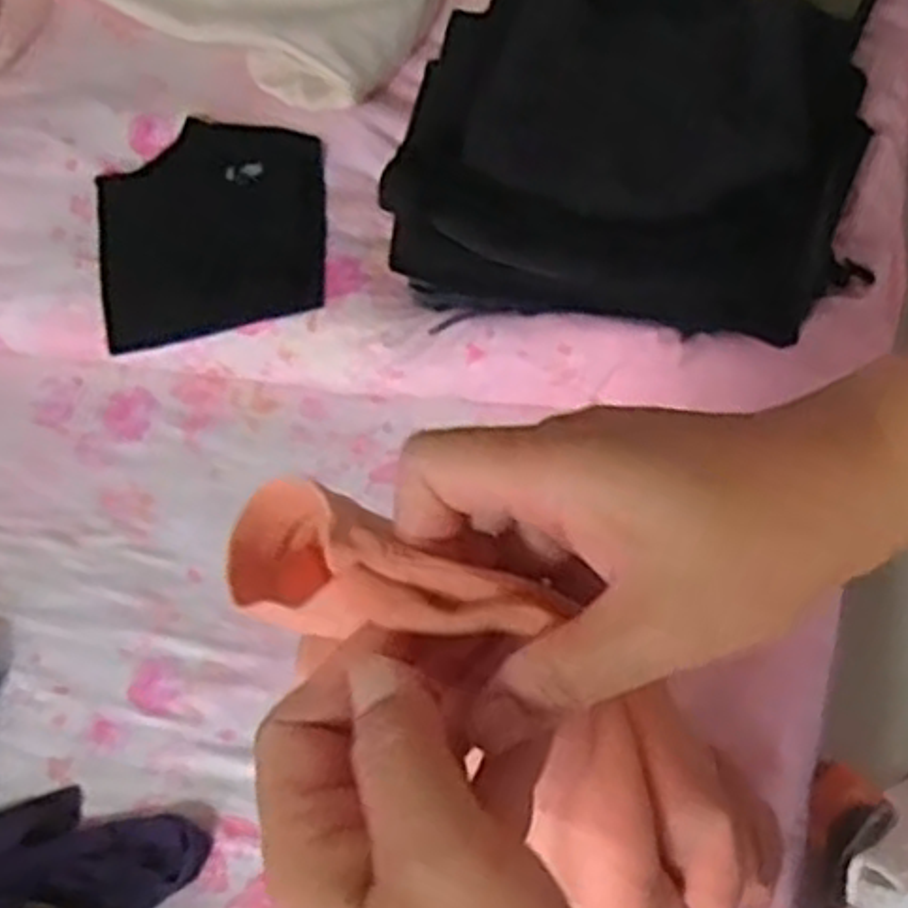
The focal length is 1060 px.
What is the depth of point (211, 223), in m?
0.934
